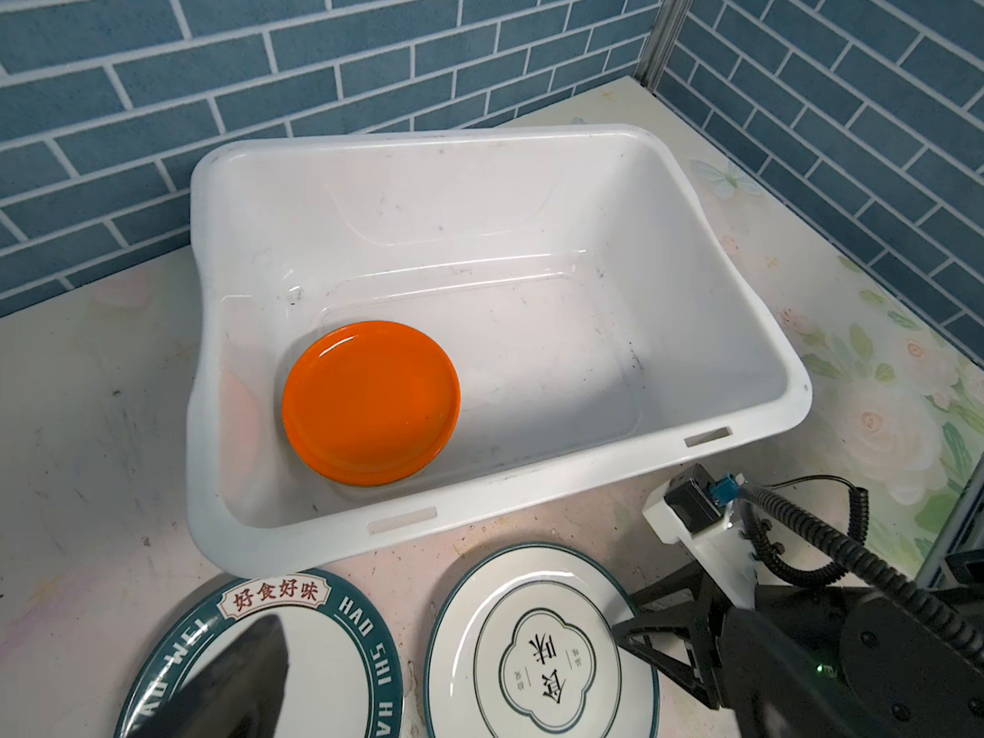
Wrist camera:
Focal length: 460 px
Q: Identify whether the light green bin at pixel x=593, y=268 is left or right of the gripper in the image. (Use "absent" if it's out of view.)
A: absent
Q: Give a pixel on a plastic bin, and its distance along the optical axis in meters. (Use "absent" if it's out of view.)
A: x=467, y=203, 0.472 meters
